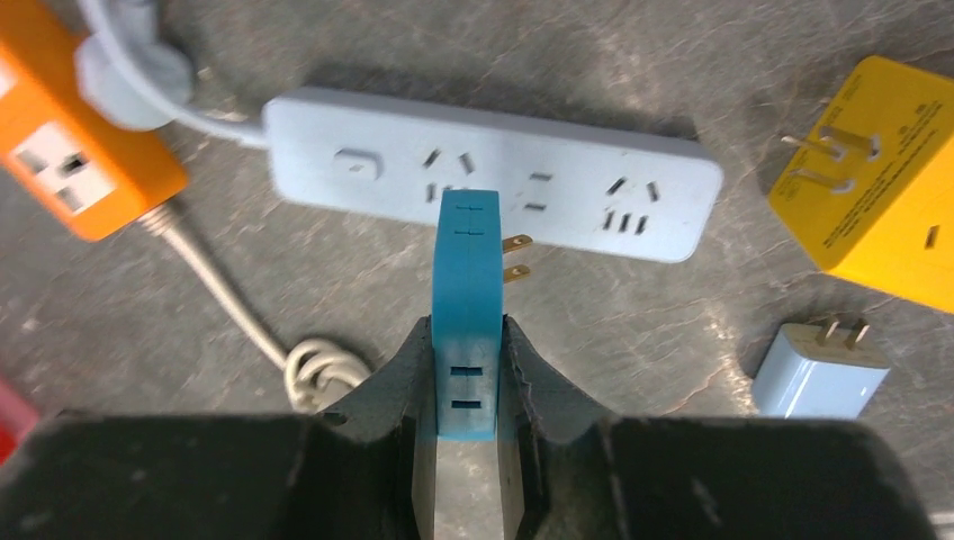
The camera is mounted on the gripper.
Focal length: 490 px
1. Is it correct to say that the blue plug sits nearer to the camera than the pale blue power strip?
yes
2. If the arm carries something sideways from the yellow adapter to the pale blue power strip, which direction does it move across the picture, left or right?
left
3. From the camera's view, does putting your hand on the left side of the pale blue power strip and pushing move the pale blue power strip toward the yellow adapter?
yes
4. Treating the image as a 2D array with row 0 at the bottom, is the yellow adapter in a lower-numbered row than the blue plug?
no
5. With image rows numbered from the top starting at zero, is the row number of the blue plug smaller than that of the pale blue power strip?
no
